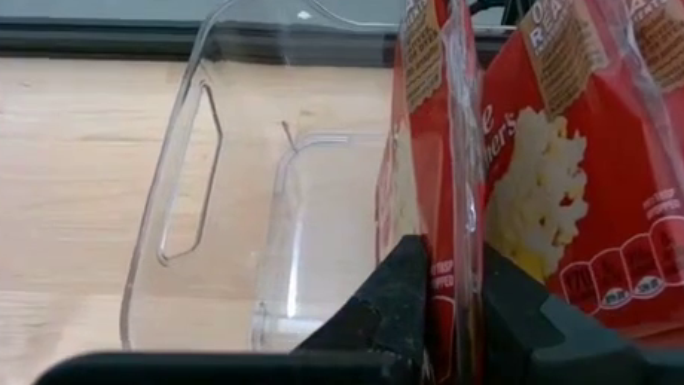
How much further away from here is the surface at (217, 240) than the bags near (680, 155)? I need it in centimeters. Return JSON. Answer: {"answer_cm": 17.4}
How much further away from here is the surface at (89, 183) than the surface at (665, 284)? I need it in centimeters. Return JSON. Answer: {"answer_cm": 20.1}
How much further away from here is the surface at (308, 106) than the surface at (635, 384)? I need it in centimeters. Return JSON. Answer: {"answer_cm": 26.8}
